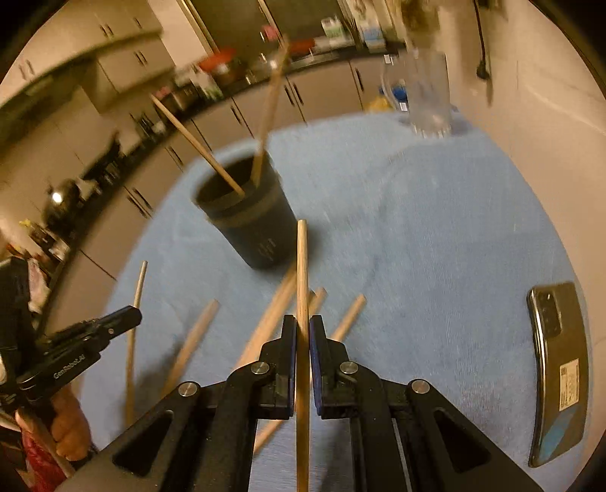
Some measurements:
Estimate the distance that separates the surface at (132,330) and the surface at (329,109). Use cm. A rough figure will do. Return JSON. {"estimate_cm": 142}
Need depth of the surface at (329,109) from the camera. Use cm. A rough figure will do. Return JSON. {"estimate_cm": 116}
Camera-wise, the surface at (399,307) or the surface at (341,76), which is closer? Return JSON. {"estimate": "surface at (399,307)"}
